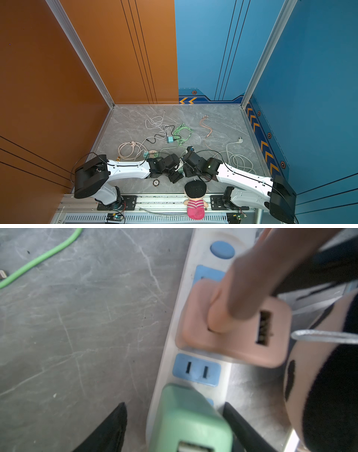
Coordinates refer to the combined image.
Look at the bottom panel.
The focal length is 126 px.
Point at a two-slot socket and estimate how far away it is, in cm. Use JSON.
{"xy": [197, 369], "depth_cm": 8.9}
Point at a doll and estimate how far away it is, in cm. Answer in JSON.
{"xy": [319, 393], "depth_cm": 7.7}
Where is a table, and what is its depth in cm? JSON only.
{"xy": [77, 325], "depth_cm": 11.5}
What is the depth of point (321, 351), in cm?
8.2
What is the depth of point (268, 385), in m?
0.12
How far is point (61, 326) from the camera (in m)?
0.11
